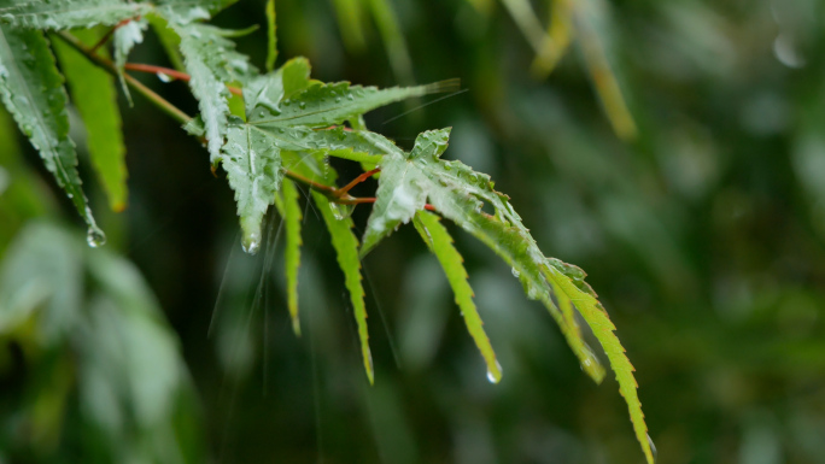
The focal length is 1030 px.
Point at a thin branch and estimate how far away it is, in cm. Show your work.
Pixel: (185, 118)
Edges: (58, 35), (431, 209)
Size in the image = √((431 − 58)² + (209 − 35)²) = 412 px
Real size ≈ 8.8 cm
Depth = focal length × real size ÷ size in the image = 1030 × 8.8 ÷ 412 = 22.0 cm
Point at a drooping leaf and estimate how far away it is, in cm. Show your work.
Pixel: (469, 216)
Edges: (390, 153), (602, 368)
Size in the image = √((602 − 390)² + (368 − 153)²) = 302 px
Real size ≈ 5.1 cm
Depth = focal length × real size ÷ size in the image = 1030 × 5.1 ÷ 302 = 17.4 cm
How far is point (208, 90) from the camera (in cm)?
19.8
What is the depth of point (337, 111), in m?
0.20
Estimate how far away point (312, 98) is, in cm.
19.9
